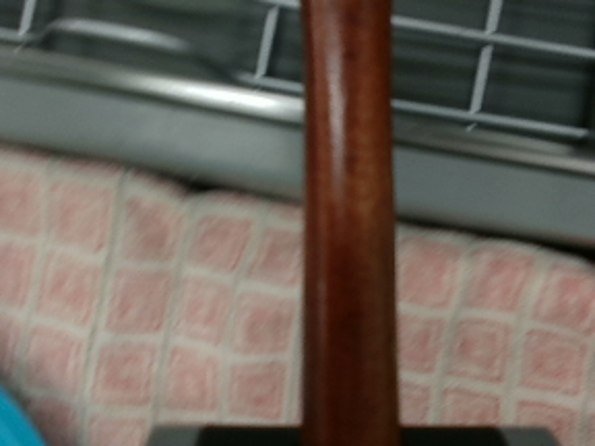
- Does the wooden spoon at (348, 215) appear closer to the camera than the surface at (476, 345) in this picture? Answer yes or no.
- Yes
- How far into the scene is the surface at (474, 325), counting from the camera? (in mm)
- 193 millimeters
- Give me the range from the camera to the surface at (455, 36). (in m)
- 0.242 meters
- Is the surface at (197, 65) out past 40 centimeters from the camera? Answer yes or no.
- No
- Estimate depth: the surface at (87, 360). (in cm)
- 19.4 centimeters
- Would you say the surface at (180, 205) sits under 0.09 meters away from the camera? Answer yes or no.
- No
